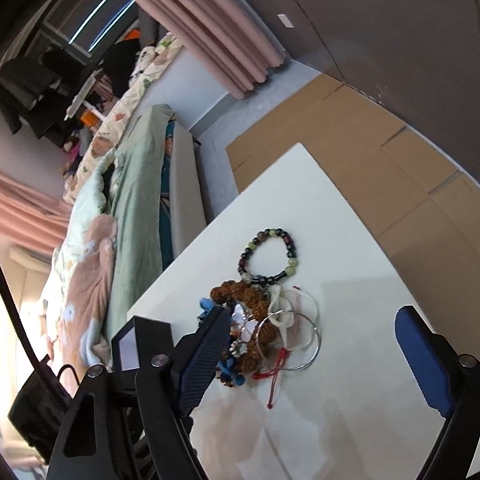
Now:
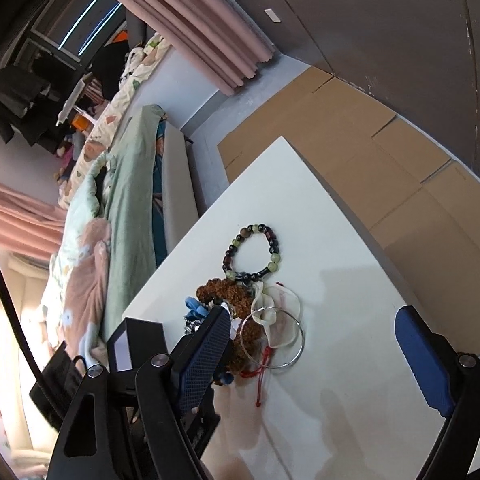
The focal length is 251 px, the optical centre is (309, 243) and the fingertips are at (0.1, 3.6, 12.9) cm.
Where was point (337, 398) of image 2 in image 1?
[337, 405]
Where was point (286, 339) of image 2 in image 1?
[302, 341]
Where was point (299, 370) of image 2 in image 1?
[310, 373]
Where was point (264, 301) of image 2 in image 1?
[280, 305]
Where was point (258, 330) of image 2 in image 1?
[274, 332]
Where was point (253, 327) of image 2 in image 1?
[269, 330]
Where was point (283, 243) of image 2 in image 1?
[301, 248]
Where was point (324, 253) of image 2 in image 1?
[342, 260]
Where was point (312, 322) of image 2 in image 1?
[328, 326]
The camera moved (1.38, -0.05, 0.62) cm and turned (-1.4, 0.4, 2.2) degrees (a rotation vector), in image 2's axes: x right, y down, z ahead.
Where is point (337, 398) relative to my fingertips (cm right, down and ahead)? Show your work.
Same point in image 1: (337, 405)
Lens distortion: too large to triangulate
Depth by eye ≈ 15.7 cm
Right of the camera ≈ 2.0 cm
Down from the camera ≈ 11.3 cm
Offset = (right, down, depth) - fingertips = (2.0, 11.3, 15.7) - (0.1, 3.6, 12.9) = (1.9, 7.7, 2.8) cm
If I closed now, would that point be between the fingertips? no
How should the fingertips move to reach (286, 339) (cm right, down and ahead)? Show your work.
Same point in image 1: (302, 341)
Lens distortion: small
Without the rotation = (302, 341) rotated by (1.4, -0.4, -2.2) degrees = (304, 334)
Parallax in x = 304 - 286 = 18 px
Pixels from centre = 304 - 309 = -5 px
Depth = (focal length · move right - pixels from centre · move ahead) / parallax = (251 · 1.38 - (-5) · 0.62) / 18 = (346.38 - (-3.1)) / 18 = 349.48 / 18 = 19.4 cm
Right of the camera ≈ -1.9 cm
Down from the camera ≈ 7.8 cm
Offset = (right, down, depth) - fingertips = (-1.9, 7.8, 19.4) - (0.1, 3.6, 12.9) = (-2.0, 4.2, 6.5) cm
If I closed now, would that point be between the fingertips? no
